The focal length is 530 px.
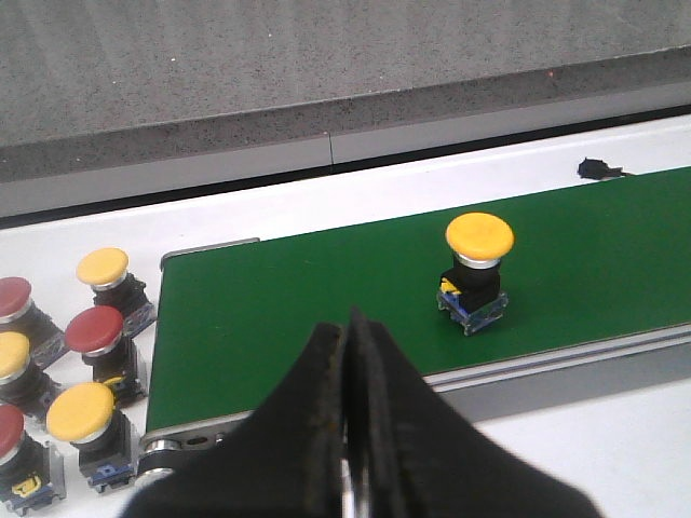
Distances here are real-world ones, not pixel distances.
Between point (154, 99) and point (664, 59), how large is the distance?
1.792 ft

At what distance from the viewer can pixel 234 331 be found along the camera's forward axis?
361mm

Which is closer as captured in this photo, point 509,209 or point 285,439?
point 285,439

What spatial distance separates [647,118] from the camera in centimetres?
64.4

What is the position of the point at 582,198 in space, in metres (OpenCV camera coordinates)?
(0.193, -0.030, 0.435)

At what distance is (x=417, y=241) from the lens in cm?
41.3

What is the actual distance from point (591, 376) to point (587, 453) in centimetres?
5.0

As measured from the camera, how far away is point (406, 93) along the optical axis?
54.8 cm

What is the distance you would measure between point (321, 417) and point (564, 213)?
392mm

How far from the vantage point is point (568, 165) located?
1.920 feet

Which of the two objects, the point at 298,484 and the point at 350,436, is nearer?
the point at 298,484

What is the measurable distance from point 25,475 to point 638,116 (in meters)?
0.69

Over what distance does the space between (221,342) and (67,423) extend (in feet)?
0.32

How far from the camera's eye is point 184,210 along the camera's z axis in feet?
1.88

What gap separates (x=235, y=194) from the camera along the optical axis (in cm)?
58.7

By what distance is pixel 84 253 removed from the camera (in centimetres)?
53.2

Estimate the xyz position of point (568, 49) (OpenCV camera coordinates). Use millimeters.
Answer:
(242, -203, 582)

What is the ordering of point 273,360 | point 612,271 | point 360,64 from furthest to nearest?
point 360,64, point 612,271, point 273,360

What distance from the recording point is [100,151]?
0.53 meters

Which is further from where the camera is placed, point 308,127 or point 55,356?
point 308,127

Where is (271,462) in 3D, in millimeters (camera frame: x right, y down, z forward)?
(-9, 27, 64)

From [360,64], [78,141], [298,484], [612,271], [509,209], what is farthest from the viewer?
[360,64]
